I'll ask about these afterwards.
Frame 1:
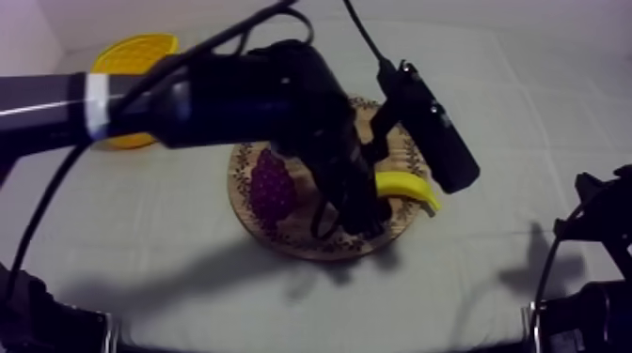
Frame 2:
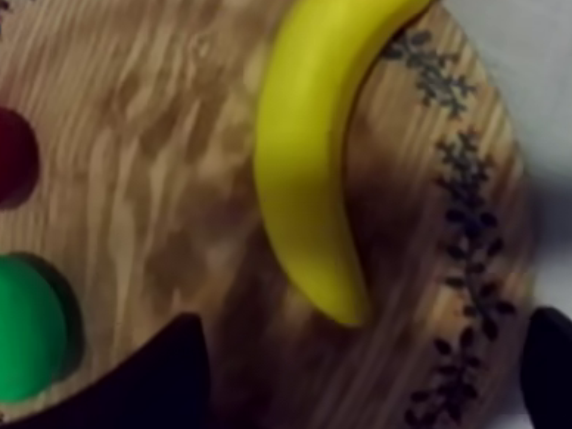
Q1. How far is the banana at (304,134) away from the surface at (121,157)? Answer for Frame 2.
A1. 0.101 metres.

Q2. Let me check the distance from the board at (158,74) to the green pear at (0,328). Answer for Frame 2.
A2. 0.132 metres.

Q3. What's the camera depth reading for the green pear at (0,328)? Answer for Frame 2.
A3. 0.218 metres.

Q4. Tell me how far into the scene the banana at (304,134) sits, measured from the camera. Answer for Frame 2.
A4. 0.204 metres.

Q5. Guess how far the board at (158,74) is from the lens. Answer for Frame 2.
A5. 0.253 metres.

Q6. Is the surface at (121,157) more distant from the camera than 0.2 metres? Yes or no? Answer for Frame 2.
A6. Yes.

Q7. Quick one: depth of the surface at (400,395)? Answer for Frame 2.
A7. 0.233 metres.

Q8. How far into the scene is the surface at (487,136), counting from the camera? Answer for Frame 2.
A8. 0.216 metres.

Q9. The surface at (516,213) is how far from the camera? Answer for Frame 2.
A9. 0.214 metres.

